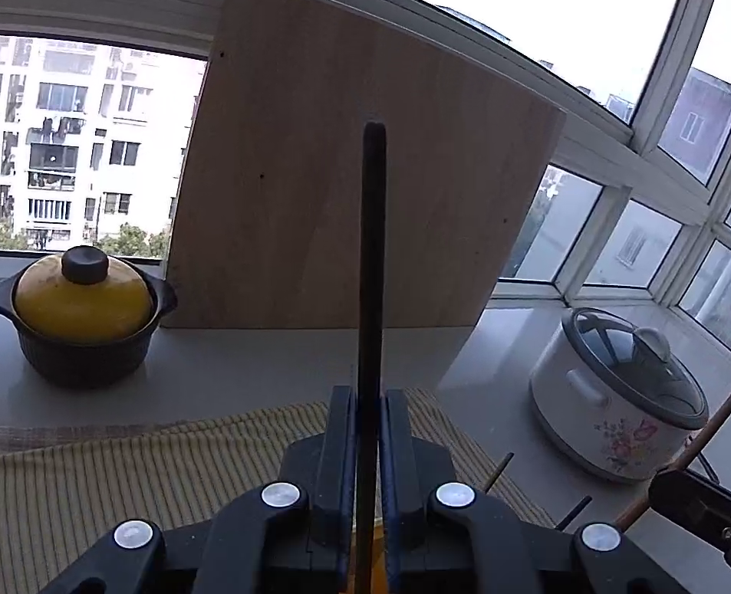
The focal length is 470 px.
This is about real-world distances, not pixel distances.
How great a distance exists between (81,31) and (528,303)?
3.303 ft

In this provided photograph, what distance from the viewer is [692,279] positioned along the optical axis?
1.56 m

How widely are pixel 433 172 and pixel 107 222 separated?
44.2 cm

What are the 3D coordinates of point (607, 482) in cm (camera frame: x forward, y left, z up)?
(58.7, -35.1, -27.2)

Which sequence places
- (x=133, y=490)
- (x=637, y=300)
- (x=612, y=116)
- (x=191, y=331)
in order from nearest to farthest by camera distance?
(x=133, y=490) < (x=191, y=331) < (x=612, y=116) < (x=637, y=300)

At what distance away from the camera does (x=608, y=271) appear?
1363 mm

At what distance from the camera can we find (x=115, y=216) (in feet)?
1.80

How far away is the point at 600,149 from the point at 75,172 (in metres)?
0.91

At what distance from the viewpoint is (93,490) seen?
12.91 inches

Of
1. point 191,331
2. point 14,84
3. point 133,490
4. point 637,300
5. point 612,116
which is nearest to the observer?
point 133,490

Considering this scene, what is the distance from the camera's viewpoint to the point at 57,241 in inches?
20.58

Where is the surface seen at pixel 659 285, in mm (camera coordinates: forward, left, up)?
(1604, -1153, 39)

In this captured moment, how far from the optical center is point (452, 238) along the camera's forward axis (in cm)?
70.9

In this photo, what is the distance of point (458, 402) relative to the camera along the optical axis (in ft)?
2.10

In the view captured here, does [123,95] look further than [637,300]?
No

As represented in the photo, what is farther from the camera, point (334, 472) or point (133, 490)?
point (133, 490)

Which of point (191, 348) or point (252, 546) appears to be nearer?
point (252, 546)

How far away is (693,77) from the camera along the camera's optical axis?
1018 millimetres

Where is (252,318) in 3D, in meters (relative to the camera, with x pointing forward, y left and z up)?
(0.605, 0.147, -0.028)

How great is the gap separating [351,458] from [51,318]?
0.40 m

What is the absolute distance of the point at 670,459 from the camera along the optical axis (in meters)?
0.55

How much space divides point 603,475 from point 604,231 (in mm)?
717

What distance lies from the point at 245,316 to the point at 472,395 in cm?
33.9
